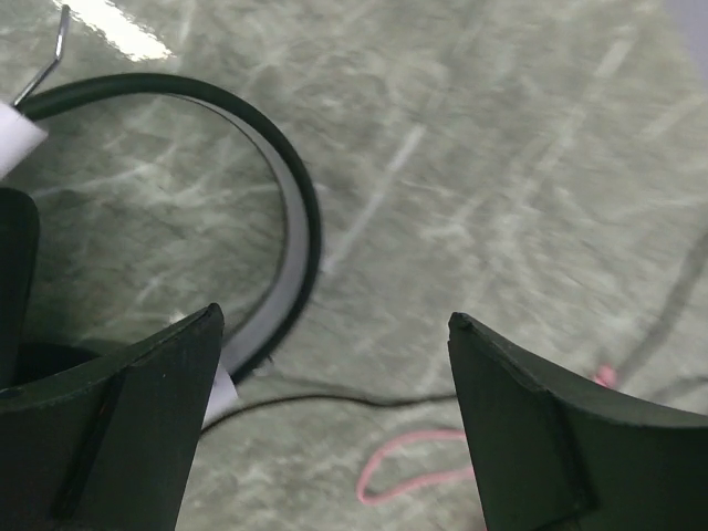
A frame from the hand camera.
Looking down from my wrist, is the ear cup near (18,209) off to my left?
yep
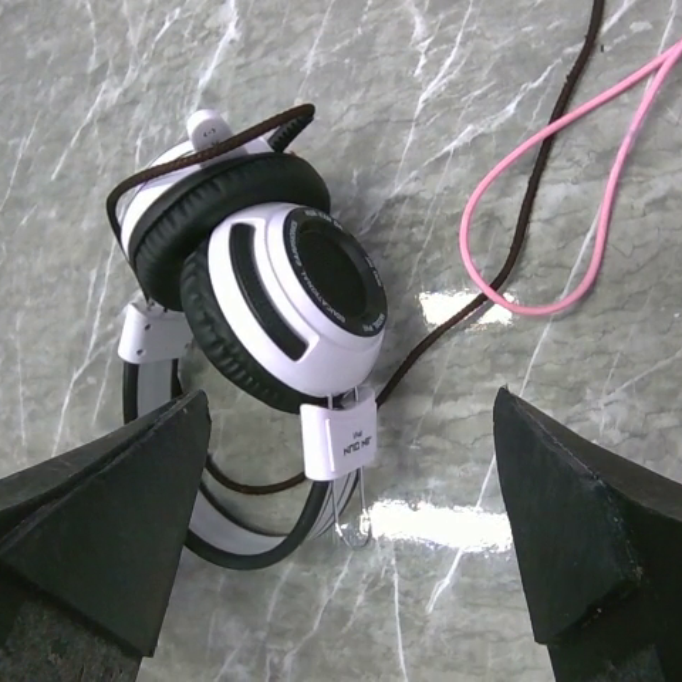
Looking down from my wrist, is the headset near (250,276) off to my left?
yep
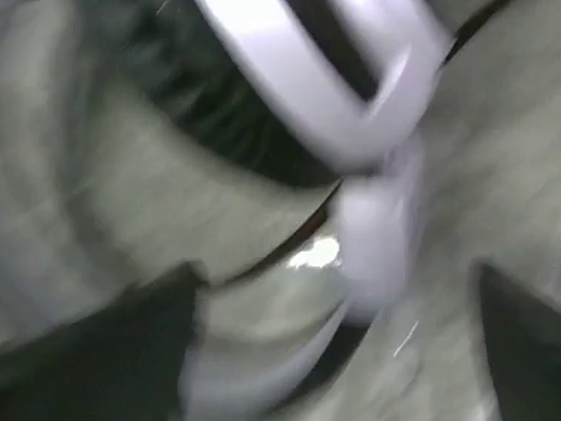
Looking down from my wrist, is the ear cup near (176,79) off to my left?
yep
